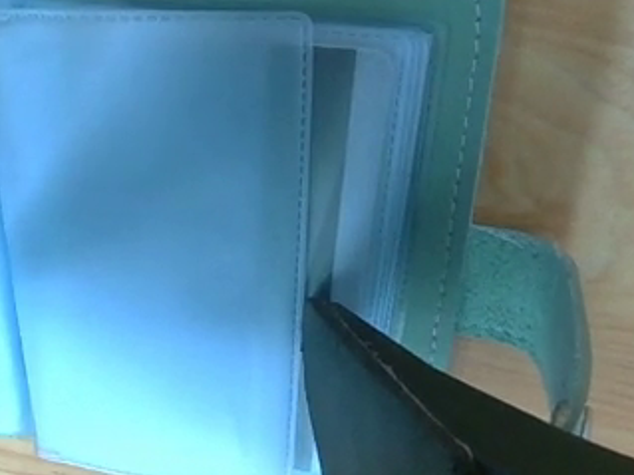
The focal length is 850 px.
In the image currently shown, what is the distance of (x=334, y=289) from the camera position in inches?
5.96

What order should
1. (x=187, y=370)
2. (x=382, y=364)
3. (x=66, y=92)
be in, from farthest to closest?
(x=187, y=370), (x=66, y=92), (x=382, y=364)

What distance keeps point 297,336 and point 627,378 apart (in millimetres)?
57

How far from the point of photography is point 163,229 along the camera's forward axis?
147 mm

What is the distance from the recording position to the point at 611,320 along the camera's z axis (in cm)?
15.6

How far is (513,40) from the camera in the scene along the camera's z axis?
0.448 feet

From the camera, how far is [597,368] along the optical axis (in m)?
0.16

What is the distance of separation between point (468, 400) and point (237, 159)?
58mm

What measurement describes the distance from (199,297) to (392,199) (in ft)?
0.12

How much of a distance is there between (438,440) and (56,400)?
9.9cm

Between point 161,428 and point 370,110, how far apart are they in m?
0.07

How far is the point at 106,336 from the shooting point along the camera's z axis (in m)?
0.16

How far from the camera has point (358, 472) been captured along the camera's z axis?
0.12 metres

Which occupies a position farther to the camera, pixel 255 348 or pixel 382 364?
pixel 255 348

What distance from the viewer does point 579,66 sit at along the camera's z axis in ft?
0.45

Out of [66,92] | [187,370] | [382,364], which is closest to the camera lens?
[382,364]

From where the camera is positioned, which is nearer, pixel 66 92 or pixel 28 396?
pixel 66 92

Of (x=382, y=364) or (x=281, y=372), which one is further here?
(x=281, y=372)

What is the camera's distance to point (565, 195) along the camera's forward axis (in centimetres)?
14.7

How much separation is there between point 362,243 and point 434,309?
0.02 metres

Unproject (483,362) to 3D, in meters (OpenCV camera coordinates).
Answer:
(0.029, 0.022, 0.162)

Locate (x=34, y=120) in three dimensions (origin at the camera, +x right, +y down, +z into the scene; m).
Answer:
(-0.048, -0.020, 0.140)

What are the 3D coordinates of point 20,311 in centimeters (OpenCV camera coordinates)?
(-5.7, 1.4, 15.7)
